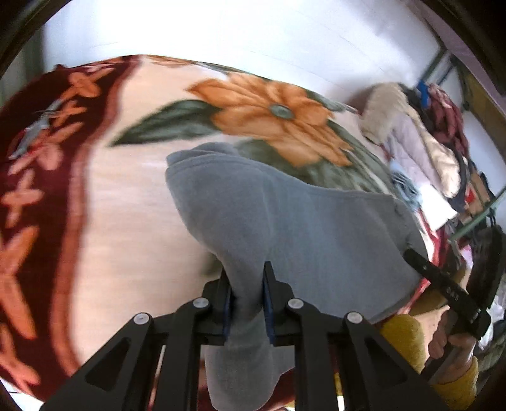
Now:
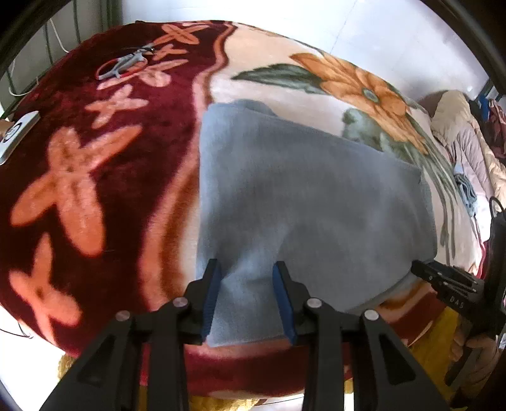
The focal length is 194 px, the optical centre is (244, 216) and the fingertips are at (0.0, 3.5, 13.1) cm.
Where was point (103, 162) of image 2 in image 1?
[19, 265]
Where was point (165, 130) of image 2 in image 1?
[50, 229]
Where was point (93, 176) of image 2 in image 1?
[16, 278]
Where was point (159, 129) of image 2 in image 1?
[47, 228]
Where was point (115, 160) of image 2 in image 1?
[26, 262]
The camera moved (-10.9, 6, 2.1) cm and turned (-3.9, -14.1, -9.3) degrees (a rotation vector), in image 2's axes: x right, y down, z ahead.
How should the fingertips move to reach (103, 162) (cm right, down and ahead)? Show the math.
Same point in image 1: (19, 265)
Lens distortion: too large to triangulate
Depth ≈ 14.6 cm
Right of the camera ≈ -13.6 cm
Down from the camera ≈ -5.2 cm
From the fingertips = (right, down, depth) - fingertips = (-13.6, -5.2, 14.6) - (0.0, 3.5, 13.1) = (-13.6, -8.7, 1.5) cm
If I closed now, would that point be between the fingertips? no
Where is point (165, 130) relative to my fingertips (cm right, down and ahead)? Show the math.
Same point in image 1: (50, 229)
Lens distortion: too large to triangulate
Depth ≈ 17.7 cm
Right of the camera ≈ -8.3 cm
Down from the camera ≈ -9.0 cm
From the fingertips = (right, down, depth) - fingertips = (-8.3, -9.0, 17.7) - (0.0, 3.5, 13.1) = (-8.3, -12.5, 4.6) cm
If I closed now, would that point be between the fingertips? no
